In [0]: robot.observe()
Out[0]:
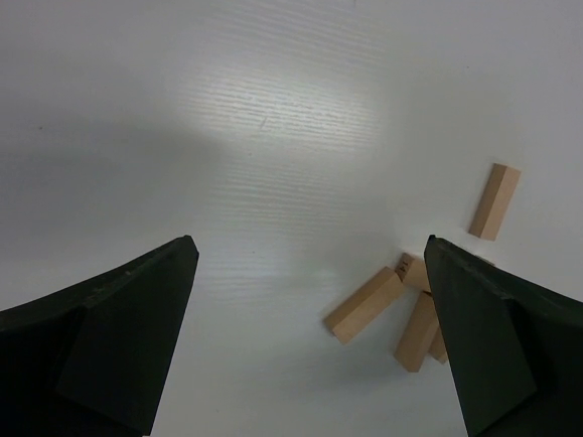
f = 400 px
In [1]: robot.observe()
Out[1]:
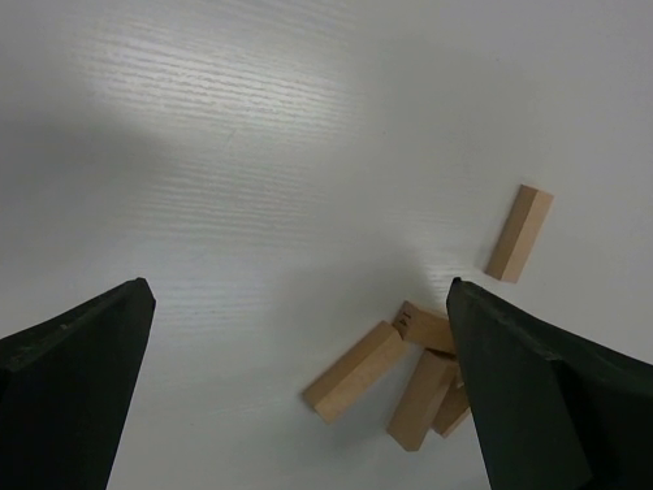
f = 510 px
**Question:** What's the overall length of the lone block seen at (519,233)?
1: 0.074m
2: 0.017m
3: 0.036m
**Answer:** 1

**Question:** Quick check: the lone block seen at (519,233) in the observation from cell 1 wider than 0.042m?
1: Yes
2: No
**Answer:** 2

